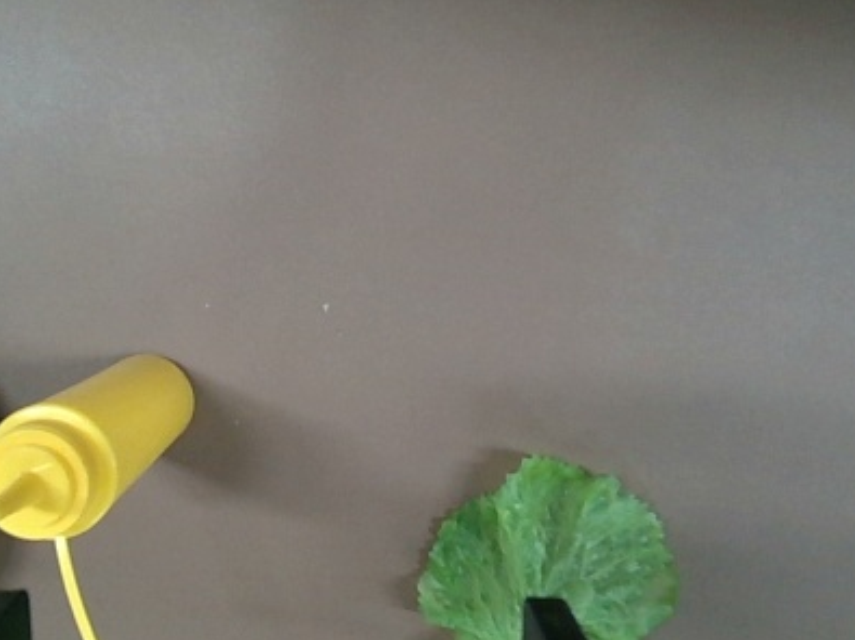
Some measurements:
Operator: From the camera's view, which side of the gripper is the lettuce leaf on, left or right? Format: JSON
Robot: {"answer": "right"}
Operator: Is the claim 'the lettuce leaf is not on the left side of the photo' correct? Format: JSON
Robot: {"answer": "yes"}
